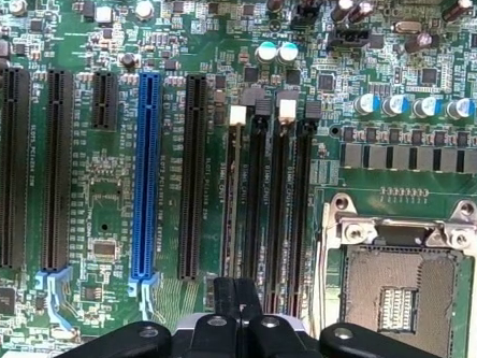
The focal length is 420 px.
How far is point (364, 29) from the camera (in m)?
0.180
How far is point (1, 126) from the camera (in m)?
0.186
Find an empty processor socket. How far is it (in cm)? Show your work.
Location: (405, 292)
Edge pixels: (343, 291), (452, 305)
Span in pixels = sqrt((452 - 343)**2 + (305 - 291)**2) = 110 px
Physical span ~ 5.0 cm
Distance = focal length * physical span / span in pixels = 420 * 5.0 / 110 = 19.1 cm
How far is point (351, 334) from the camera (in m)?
0.105
